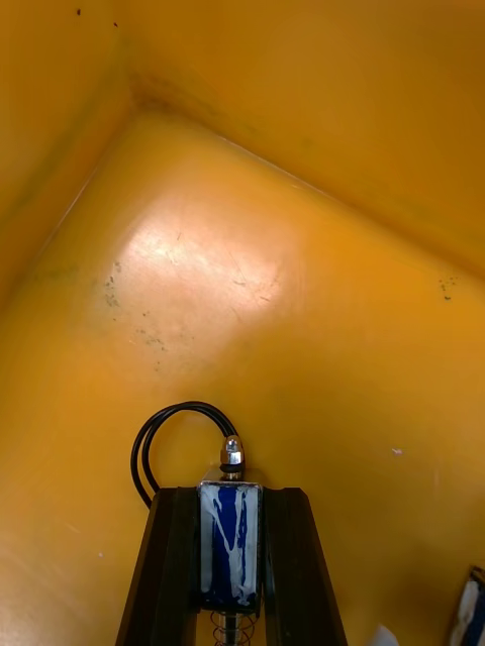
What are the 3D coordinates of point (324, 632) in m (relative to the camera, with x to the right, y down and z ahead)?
(0.015, 0.051, 0.063)

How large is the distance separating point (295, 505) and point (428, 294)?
69mm

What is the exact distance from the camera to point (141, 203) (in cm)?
12.1

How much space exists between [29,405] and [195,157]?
0.088m

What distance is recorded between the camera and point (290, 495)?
0.094 meters

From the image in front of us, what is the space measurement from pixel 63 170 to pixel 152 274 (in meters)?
0.039

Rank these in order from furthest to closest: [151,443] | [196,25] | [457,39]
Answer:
[151,443] → [196,25] → [457,39]

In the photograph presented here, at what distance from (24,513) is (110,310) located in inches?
2.40

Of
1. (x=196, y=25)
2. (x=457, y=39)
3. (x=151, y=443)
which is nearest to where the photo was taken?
(x=457, y=39)

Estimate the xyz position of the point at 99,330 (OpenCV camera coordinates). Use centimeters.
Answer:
(-3.9, 0.5, 11.6)

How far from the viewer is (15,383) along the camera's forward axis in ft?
0.376

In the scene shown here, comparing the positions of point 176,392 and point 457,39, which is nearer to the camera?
point 457,39

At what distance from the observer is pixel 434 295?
0.371ft

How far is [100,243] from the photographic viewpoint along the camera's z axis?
0.393 feet

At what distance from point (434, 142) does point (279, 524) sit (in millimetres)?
88

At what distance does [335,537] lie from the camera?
10.5cm

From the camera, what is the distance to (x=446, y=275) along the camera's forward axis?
0.113 m

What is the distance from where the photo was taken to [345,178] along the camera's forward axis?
0.355 ft

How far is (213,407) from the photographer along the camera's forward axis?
0.111 meters

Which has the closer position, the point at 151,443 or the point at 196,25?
the point at 196,25

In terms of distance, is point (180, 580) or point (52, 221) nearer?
point (180, 580)

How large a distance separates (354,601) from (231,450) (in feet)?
0.165

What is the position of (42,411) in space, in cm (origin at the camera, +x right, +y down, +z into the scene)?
(-5.4, 2.8, 11.3)
